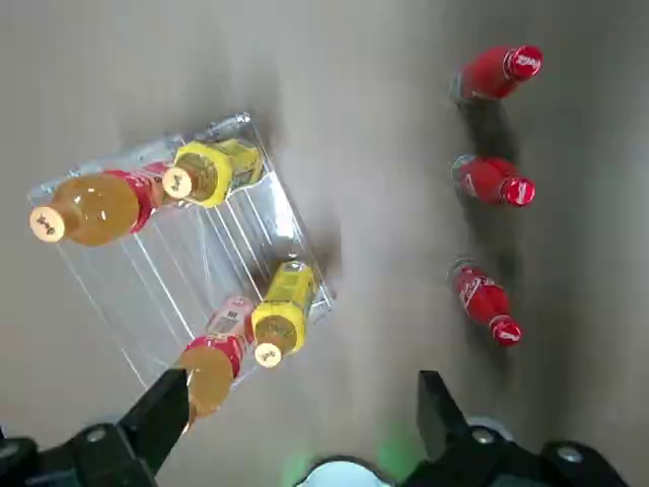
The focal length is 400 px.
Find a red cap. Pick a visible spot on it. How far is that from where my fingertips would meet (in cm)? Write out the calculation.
Where the fingertips would meet: pixel (305, 376), depth ≈ 15.6 cm
Red cap: pixel (523, 61), depth ≈ 34.3 cm
Forward = object depth - fingertip depth = 34.3 - 15.6 = 18.7 cm
Right of the fingertips ≈ 18.2 cm
Down from the fingertips ≈ -21.6 cm
Straight-line distance = √(forward² + right² + down²) = √(18.7² + 18.2² + (-21.6)²) = 33.9 cm
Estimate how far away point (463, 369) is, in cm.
63.9
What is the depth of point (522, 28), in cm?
49.0
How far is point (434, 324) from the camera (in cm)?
62.0
